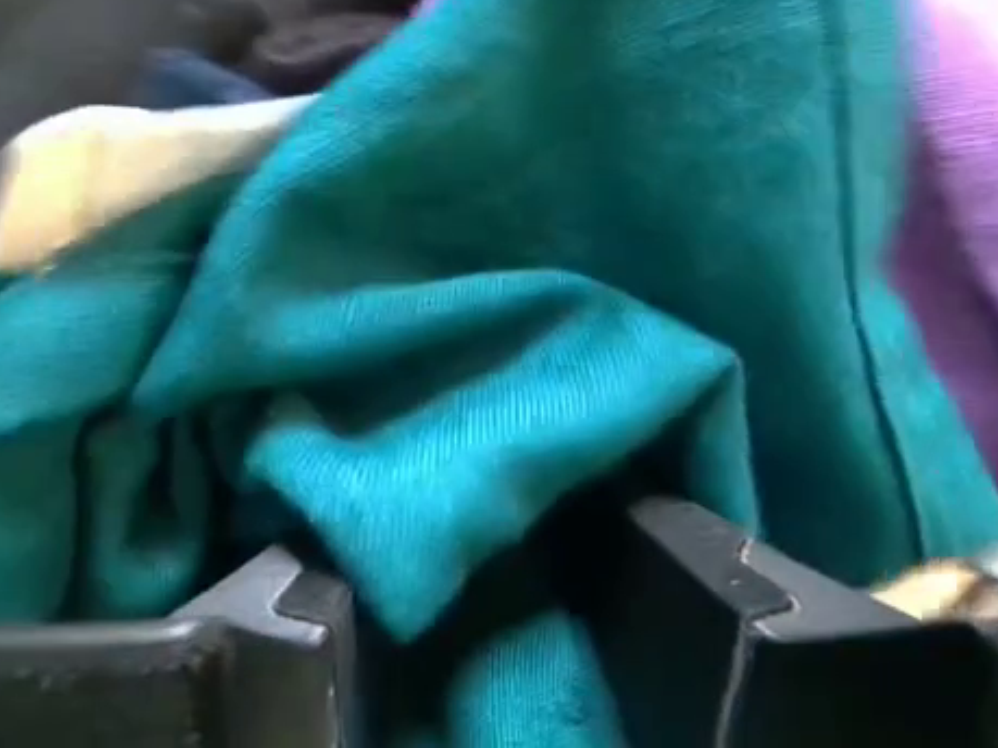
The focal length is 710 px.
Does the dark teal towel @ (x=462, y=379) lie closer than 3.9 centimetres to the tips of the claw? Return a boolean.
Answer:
true
